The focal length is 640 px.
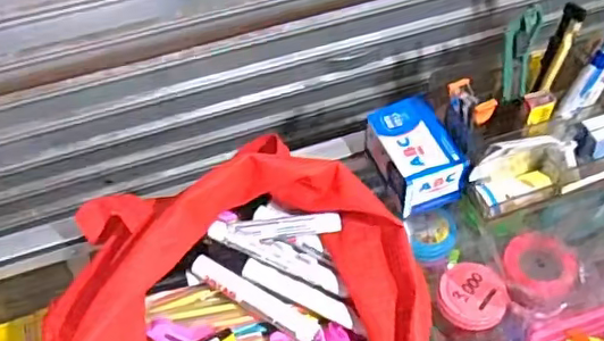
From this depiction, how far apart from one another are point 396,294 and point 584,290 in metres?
0.34

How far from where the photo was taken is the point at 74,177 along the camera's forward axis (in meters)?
1.05

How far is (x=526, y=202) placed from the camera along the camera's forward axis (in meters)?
0.57

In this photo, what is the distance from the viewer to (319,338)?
0.46m

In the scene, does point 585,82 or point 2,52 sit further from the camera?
point 2,52

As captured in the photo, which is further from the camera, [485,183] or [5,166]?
[5,166]

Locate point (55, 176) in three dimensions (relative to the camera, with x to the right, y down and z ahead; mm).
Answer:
(-396, 10, 1028)

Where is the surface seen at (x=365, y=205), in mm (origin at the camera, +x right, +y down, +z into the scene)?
(44, 24, 451)

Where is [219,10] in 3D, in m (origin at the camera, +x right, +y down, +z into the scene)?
(-0.114, -0.221, 0.888)

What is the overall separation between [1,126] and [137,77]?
0.661 ft

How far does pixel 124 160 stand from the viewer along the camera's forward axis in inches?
41.84

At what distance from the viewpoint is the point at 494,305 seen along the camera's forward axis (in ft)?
2.13

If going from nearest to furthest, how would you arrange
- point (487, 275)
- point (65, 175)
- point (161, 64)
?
point (487, 275)
point (161, 64)
point (65, 175)

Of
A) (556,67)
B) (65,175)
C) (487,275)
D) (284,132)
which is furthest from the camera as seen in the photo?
(284,132)

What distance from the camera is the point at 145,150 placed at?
1.06m

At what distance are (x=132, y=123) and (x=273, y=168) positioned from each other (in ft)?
2.00

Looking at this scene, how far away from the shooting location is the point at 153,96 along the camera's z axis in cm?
97.3

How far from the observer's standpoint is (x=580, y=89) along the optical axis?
557 millimetres

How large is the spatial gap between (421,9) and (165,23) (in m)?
0.41

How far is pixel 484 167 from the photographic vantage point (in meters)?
0.58

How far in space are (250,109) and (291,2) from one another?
205 millimetres

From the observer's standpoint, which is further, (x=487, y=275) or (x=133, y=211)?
(x=487, y=275)

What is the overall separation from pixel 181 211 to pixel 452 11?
0.75m
